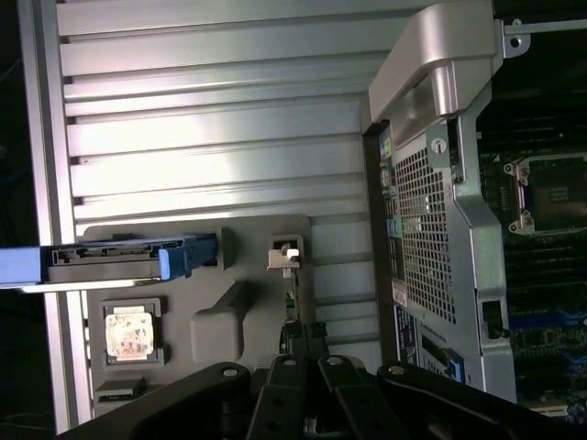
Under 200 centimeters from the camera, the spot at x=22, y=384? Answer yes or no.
yes

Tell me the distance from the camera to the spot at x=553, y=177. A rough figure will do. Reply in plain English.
Looks like 34 centimeters.

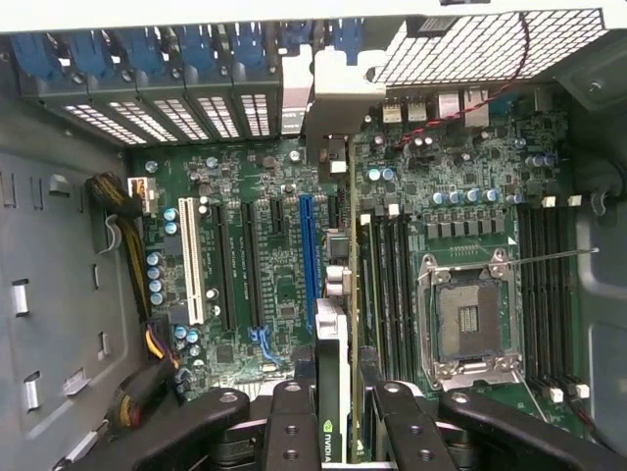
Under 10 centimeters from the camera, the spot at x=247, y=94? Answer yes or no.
no

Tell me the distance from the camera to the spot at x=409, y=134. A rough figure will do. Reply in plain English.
Looks like 28 centimeters.

